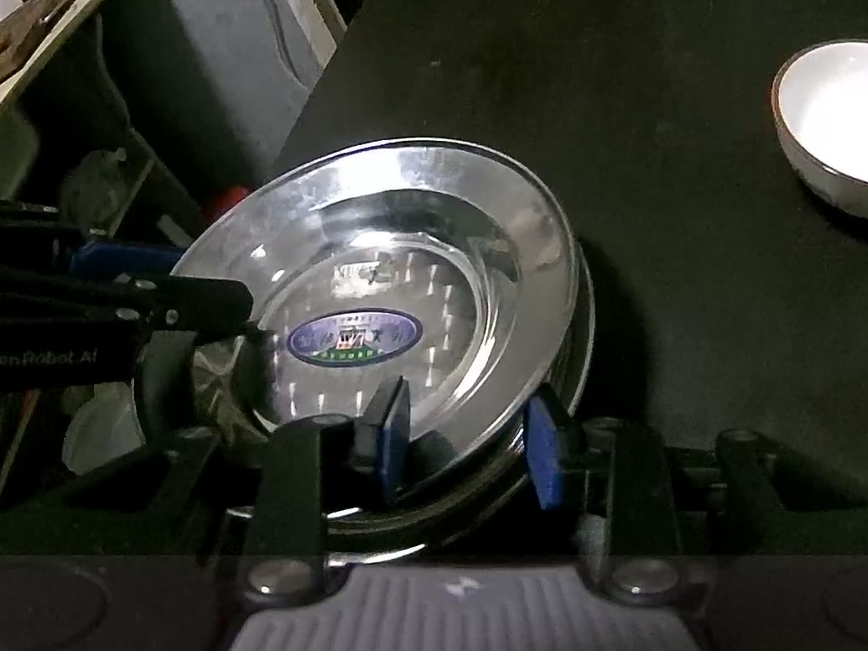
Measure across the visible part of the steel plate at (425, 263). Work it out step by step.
Actual size ≈ 12.3 cm
Edges: (245, 405), (551, 194)
Apparent size = √((551 − 245)² + (405 − 194)²) = 372 px
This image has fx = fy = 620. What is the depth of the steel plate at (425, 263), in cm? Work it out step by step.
Depth = focal length × actual size / apparent size = 620 × 12.3 / 372 = 20.5 cm
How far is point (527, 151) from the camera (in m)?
0.287
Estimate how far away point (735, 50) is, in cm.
28.9
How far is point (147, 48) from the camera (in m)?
1.070
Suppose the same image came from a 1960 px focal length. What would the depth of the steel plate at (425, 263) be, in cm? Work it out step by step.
Depth = focal length × actual size / apparent size = 1960 × 12.3 / 372 = 64.8 cm
